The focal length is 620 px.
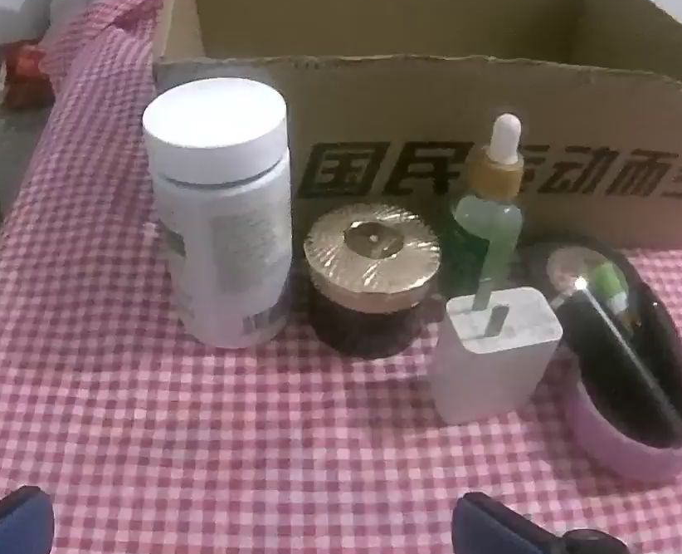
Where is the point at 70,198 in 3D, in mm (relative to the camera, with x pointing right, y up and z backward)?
(-162, 51, -353)

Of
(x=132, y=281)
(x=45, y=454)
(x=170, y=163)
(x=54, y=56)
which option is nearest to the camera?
(x=170, y=163)

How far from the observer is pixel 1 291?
301mm

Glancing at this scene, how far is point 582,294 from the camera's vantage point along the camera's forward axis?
0.248 meters

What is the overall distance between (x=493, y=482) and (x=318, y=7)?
1.165 ft

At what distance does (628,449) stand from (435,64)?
17.4 cm

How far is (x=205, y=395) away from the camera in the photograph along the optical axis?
0.858 feet

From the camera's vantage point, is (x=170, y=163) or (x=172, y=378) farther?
(x=172, y=378)

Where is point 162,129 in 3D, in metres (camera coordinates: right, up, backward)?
(-0.062, 0.054, -0.212)

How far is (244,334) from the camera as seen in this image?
0.890 ft

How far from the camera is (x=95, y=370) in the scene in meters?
0.267

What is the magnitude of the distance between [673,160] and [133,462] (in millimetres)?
307

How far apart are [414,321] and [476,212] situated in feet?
0.182

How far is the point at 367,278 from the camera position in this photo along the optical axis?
10.03 inches

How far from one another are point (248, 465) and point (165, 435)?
0.038m

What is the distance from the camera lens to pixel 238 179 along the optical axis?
21.7 centimetres

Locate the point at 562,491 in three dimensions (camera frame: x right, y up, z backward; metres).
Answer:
(0.094, -0.085, -0.236)

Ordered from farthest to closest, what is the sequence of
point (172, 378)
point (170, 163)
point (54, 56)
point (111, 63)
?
point (54, 56)
point (111, 63)
point (172, 378)
point (170, 163)

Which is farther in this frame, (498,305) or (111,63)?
(111,63)

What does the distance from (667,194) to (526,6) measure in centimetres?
21.7

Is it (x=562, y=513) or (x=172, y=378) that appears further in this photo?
(x=172, y=378)

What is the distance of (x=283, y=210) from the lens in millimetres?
243

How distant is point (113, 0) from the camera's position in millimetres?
558
